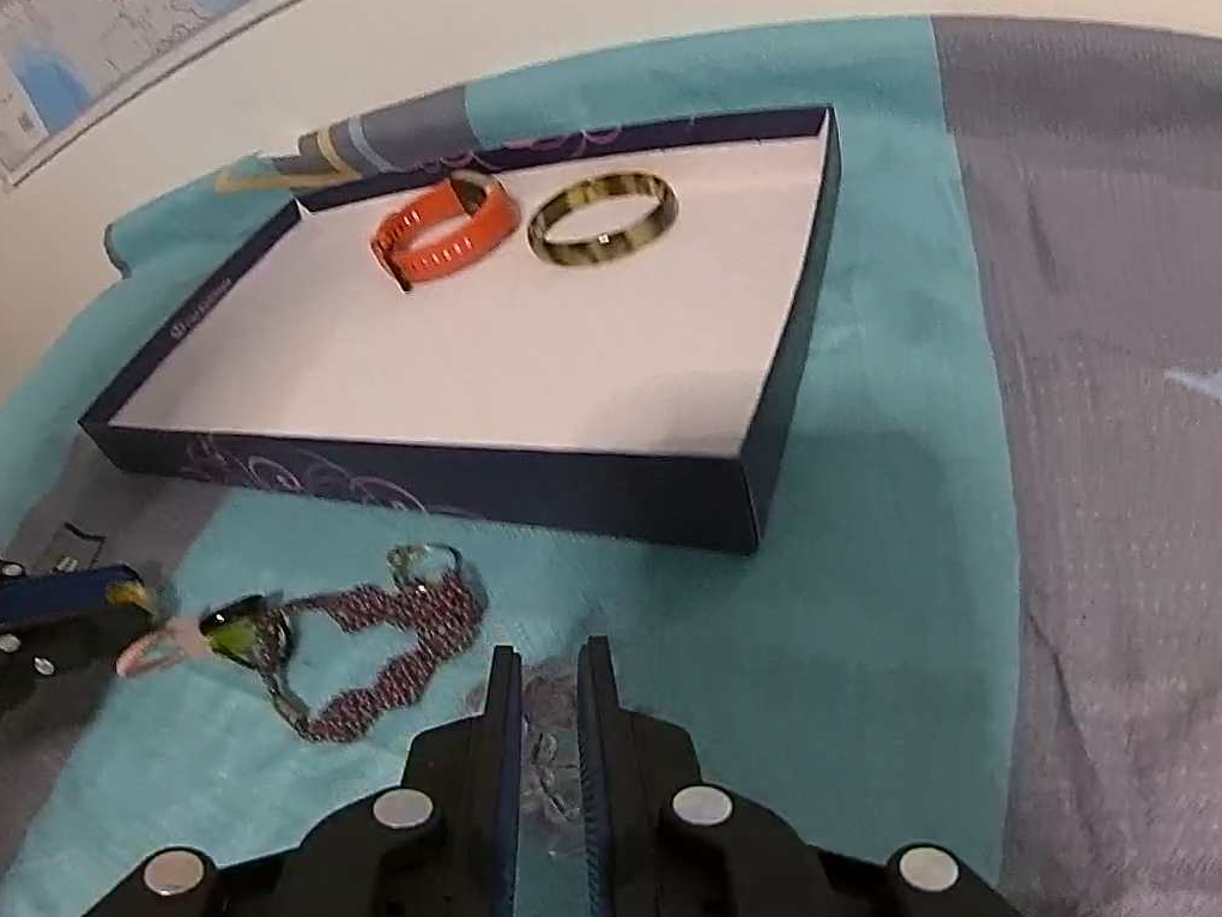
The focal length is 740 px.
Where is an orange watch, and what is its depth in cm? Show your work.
Location: (489, 211)
Edges: (387, 272), (503, 187)
Size in the image = sqrt((503 - 387)^2 + (272 - 187)^2) = 144 px
True size: about 6.2 cm
Depth = focal length * true size / size in the image = 740 * 6.2 / 144 = 31.9 cm
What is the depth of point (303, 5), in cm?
37.7
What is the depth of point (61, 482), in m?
0.33
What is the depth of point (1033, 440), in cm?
15.1
